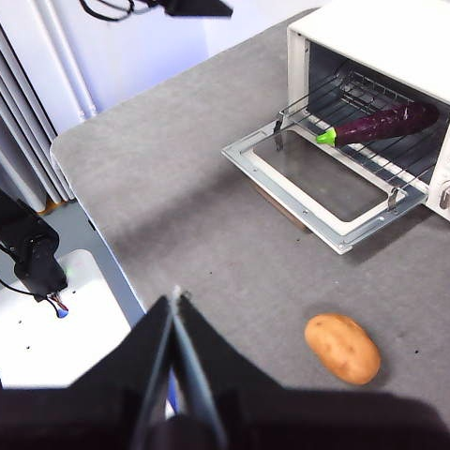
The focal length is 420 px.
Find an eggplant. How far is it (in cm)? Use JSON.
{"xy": [383, 122], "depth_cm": 61.2}
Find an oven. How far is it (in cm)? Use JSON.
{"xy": [391, 37], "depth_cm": 58.1}
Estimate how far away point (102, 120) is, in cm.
95.7
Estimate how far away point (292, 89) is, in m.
0.752
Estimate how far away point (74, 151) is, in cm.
90.7
